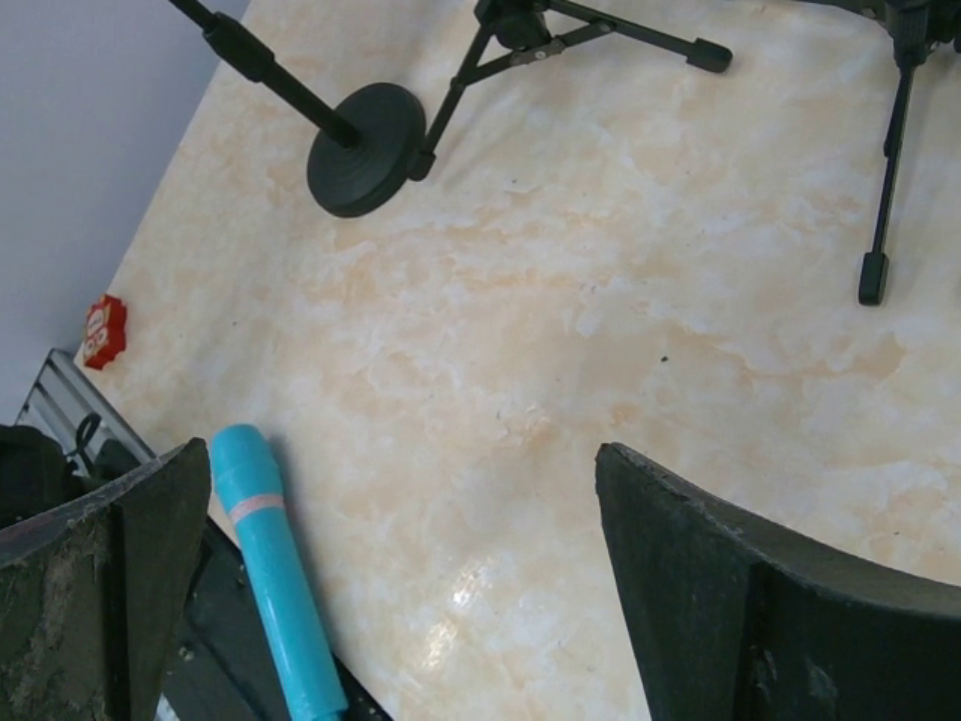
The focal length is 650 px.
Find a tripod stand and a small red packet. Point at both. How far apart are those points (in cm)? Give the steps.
Tripod stand: at (527, 41), depth ≈ 37.7 cm
Small red packet: at (107, 314), depth ≈ 65.8 cm
Offset in the image plane ≈ 40.5 cm
Depth offset = 65.8 - 37.7 = 28.1 cm
Straight-line distance = sqrt(offset in the image plane^2 + depth offset^2) = sqrt(40.5^2 + 28.1^2) = 49.3 cm
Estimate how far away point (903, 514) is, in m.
0.25
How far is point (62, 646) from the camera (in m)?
0.09
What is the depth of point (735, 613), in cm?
8.4
